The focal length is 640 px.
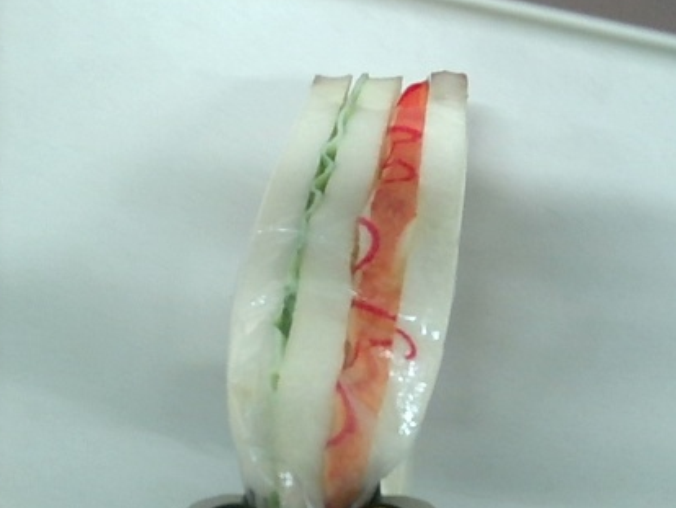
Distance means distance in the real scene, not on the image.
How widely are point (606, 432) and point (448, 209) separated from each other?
0.16m

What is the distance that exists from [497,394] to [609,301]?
0.06 meters

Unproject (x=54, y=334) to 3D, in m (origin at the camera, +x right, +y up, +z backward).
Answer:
(-0.114, -0.032, -0.261)

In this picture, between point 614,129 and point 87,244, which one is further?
point 87,244

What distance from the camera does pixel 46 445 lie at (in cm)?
27.5

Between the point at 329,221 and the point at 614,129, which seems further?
the point at 614,129

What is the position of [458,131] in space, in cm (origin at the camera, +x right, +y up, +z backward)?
(3.1, 3.1, -16.0)

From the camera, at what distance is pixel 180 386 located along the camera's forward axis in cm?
26.4

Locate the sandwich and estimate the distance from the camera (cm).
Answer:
(351, 306), 13.6 cm

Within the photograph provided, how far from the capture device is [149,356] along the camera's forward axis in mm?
261

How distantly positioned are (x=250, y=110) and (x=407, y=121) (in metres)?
0.09

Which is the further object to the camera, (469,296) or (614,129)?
(469,296)

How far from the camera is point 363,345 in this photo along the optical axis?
0.13 m

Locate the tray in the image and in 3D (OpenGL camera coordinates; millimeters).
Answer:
(662, 273), at (125, -8, -238)

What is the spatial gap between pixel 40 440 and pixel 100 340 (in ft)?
0.18

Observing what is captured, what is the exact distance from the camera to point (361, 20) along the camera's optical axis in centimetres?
22.1

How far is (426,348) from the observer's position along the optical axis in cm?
13.3

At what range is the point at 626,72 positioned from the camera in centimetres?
21.9

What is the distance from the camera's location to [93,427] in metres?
0.27
